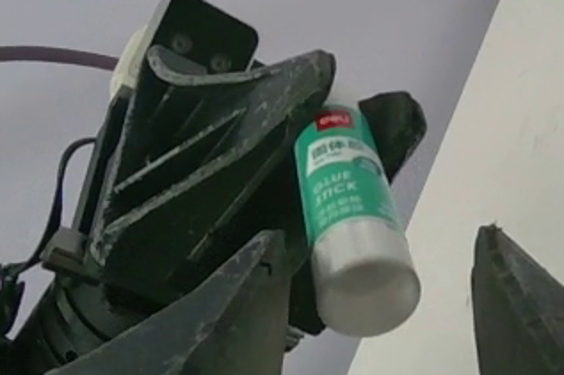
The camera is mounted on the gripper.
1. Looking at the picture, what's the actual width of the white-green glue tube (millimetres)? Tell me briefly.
Around 19 millimetres, I'd say.
